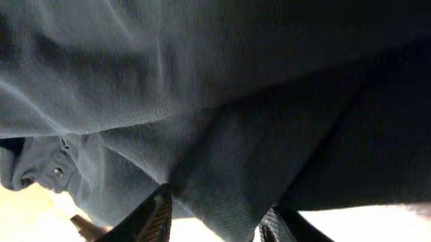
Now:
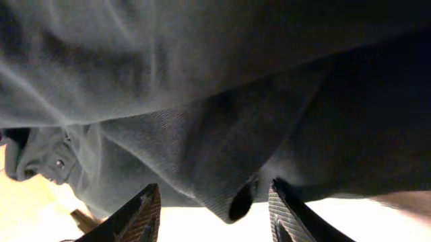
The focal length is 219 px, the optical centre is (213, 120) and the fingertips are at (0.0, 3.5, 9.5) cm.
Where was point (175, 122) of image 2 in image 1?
[182, 131]
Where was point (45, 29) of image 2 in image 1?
[37, 32]
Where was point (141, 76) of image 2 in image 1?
[146, 81]
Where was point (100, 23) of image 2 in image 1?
[98, 22]
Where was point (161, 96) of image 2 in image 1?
[171, 102]
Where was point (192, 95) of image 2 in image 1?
[207, 100]
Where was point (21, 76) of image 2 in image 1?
[11, 83]
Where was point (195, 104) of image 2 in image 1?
[204, 112]
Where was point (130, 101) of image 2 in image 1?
[134, 108]
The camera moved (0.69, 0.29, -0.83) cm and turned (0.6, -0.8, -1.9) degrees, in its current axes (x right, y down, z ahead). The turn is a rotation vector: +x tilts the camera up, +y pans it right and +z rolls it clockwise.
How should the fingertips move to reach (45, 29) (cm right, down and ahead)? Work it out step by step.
Same point in image 1: (37, 32)
Lens distortion: small
With the camera's turn undone = (37, 32) rotated by (-0.6, 0.8, 1.9) degrees = (46, 30)
Shift in x = 46 - 45 = 1 px, too small to triangulate
Depth ≈ 11.8 cm
Right of the camera = (x - centre x) · depth / focal length = (45 - 213) · 11.8 / 219 = -9.1 cm
Down from the camera = (y - centre y) · depth / focal length = (29 - 120) · 11.8 / 219 = -4.9 cm
Offset = (right, down, depth) - fingertips = (-9.1, -4.9, 11.8) - (0.0, 3.5, 9.5) = (-9.1, -8.4, 2.3) cm
Between the fingers? no
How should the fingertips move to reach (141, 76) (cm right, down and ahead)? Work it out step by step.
Same point in image 1: (146, 81)
Lens distortion: small
With the camera's turn undone = (146, 81) rotated by (-0.6, 0.8, 1.9) degrees = (151, 81)
Shift in x = 151 - 141 = 10 px
Pixels from centre = 151 - 213 = -62 px
Depth = (focal length · move right - pixels from centre · move ahead) / shift = (219 · 0.69 - (-62) · (-0.83)) / 10 = (151.11 - 51.46) / 10 = 99.65 / 10 = 10.0 cm
Right of the camera = (x - centre x) · depth / focal length = (141 - 213) · 10.0 / 219 = -3.3 cm
Down from the camera = (y - centre y) · depth / focal length = (76 - 120) · 10.0 / 219 = -2.0 cm
Offset = (right, down, depth) - fingertips = (-3.3, -2.0, 10.0) - (0.0, 3.5, 9.5) = (-3.3, -5.5, 0.5) cm
Between the fingers? no
